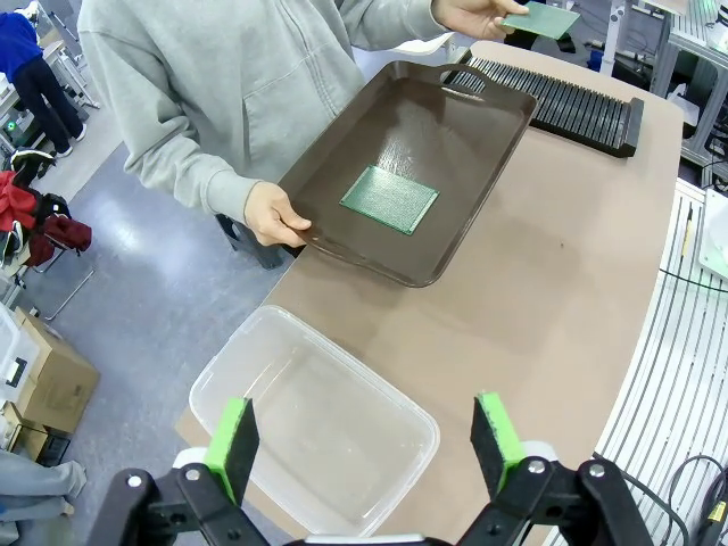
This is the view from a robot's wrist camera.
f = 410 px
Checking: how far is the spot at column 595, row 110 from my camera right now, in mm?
The camera is 752 millimetres from the spot at column 595, row 110.

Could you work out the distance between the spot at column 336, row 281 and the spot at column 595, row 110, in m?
Looks like 0.673 metres.

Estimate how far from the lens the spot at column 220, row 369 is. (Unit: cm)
Maybe 58.1 centimetres.

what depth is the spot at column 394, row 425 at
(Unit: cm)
Looks like 57.1 centimetres.

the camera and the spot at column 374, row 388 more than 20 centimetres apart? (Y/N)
Y.

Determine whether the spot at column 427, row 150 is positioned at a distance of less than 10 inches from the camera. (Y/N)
N.

